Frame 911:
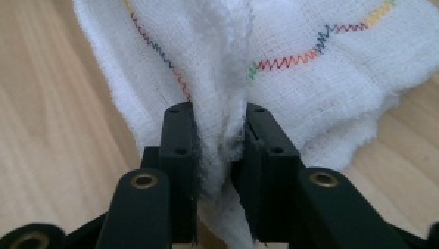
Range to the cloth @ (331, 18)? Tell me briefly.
Roughly 134 millimeters from the viewpoint.
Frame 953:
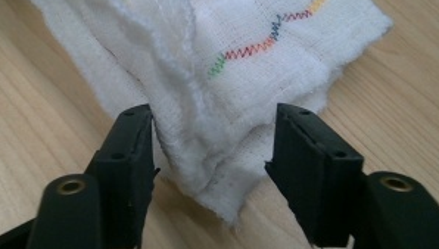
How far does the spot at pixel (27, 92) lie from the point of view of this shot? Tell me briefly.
About 126 millimeters from the camera.
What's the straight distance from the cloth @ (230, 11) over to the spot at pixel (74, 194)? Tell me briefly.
About 100 millimeters apart.
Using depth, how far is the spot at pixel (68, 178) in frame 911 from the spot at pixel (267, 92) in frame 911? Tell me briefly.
Roughly 74 millimeters.
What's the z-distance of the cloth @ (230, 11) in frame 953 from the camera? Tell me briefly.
Maybe 132 millimeters.
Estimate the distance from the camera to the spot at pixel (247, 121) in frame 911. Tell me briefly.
About 87 millimeters.
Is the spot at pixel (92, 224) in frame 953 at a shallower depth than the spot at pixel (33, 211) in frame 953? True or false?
True
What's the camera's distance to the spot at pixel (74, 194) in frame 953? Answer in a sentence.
It's roughly 61 millimeters from the lens.
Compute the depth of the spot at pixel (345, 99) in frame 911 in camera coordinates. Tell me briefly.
109 millimeters, roughly.
